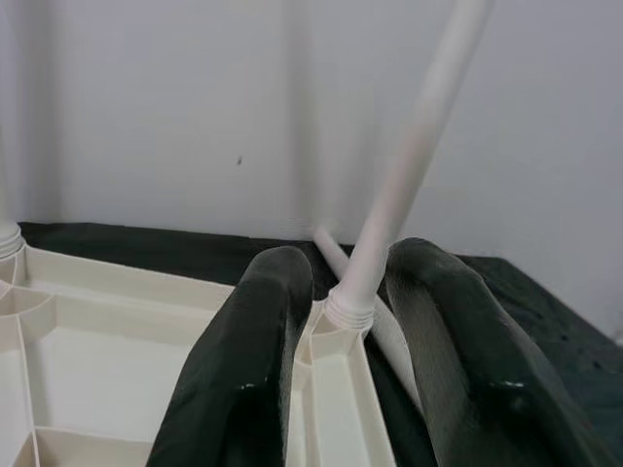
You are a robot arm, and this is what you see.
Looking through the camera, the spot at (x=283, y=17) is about 41.8 cm away.
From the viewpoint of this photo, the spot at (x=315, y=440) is 28.2 cm away.
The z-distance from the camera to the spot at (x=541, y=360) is 6.0 cm.
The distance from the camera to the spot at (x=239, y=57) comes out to 42.2 cm.
